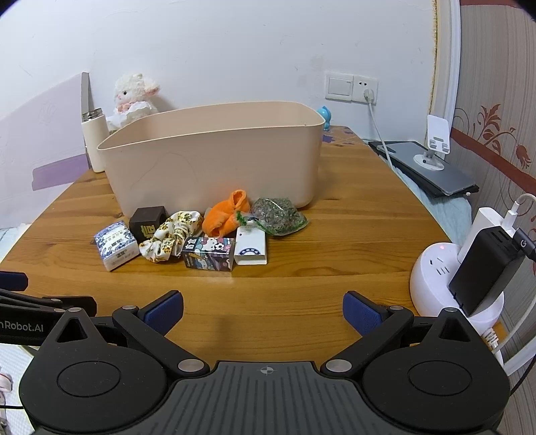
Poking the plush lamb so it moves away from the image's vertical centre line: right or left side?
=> right
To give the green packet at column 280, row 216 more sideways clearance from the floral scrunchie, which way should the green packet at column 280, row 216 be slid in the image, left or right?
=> right
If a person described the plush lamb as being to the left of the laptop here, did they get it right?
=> yes
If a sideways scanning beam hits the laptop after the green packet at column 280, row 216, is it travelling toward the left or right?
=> right
